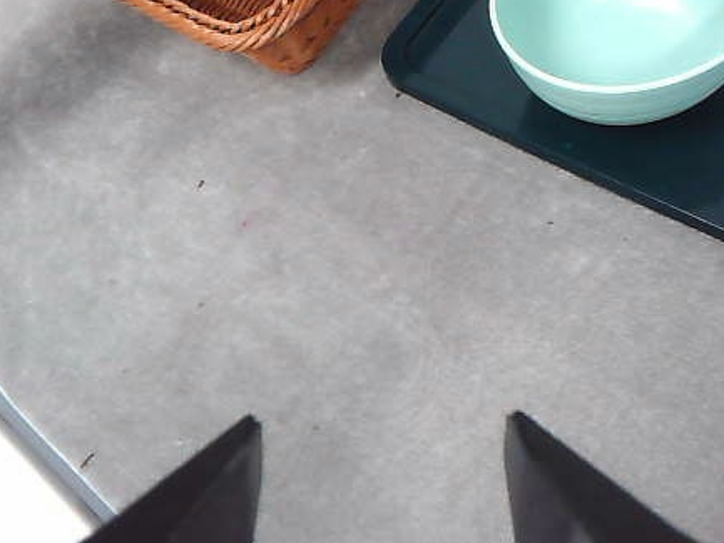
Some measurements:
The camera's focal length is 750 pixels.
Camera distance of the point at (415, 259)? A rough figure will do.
Its depth is about 36 centimetres.

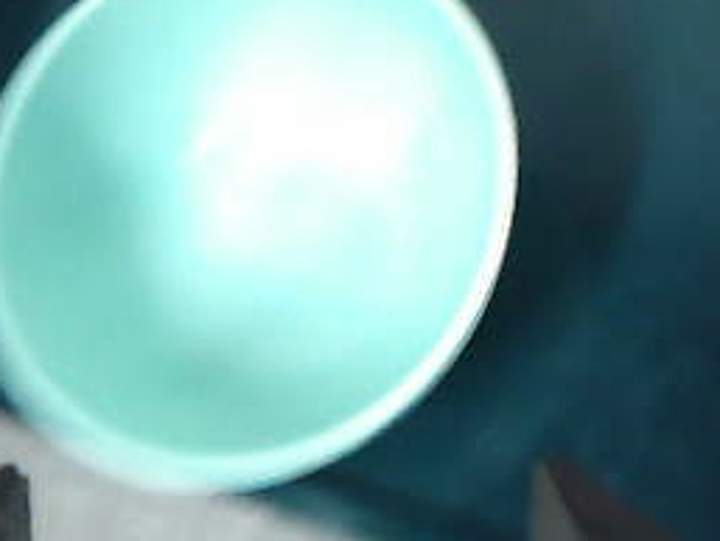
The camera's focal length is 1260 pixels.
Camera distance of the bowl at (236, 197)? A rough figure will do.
Its depth is about 32 centimetres.

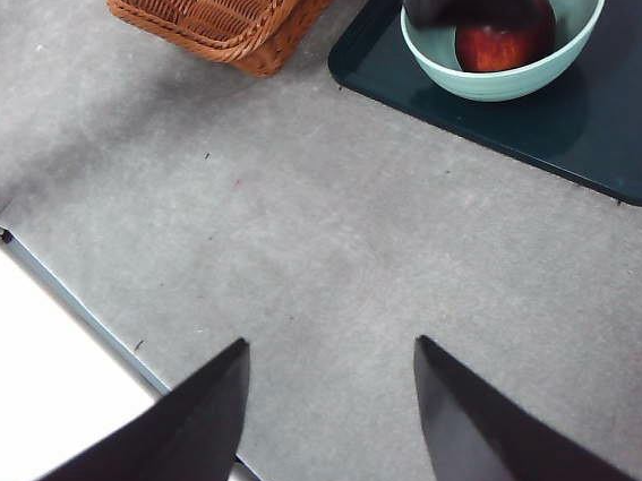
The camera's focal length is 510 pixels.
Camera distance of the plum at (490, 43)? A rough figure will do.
Its depth is about 31 centimetres.

